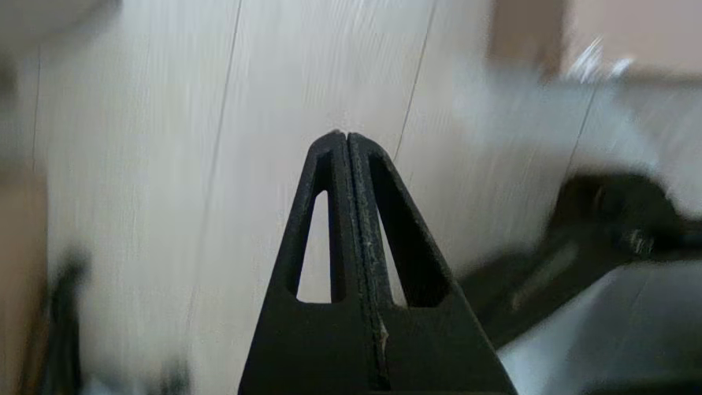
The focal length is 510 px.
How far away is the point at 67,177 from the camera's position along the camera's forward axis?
0.617 m

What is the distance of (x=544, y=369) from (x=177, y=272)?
45.4 cm

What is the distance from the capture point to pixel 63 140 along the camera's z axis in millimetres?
600

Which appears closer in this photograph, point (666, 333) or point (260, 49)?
point (666, 333)

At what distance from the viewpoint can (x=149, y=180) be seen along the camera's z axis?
0.626 metres

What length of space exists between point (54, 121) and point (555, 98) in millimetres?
605

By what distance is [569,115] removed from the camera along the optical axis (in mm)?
639

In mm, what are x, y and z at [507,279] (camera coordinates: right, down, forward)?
(140, 74, 484)

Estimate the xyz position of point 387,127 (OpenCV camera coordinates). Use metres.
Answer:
(0.043, -0.086, 0.628)

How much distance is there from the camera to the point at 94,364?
693 millimetres

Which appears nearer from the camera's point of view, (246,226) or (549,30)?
(549,30)

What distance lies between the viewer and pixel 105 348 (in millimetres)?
690

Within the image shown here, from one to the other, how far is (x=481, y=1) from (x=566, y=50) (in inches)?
7.18

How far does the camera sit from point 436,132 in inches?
25.00

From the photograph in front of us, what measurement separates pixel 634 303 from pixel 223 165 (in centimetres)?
44.6

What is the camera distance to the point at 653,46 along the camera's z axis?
1.462ft

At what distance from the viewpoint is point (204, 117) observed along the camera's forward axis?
1.982 feet

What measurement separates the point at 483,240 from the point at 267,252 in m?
0.277

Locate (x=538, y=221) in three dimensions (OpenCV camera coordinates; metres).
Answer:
(0.234, 0.029, 0.673)

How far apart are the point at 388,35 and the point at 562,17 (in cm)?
20.8

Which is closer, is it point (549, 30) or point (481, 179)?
point (549, 30)
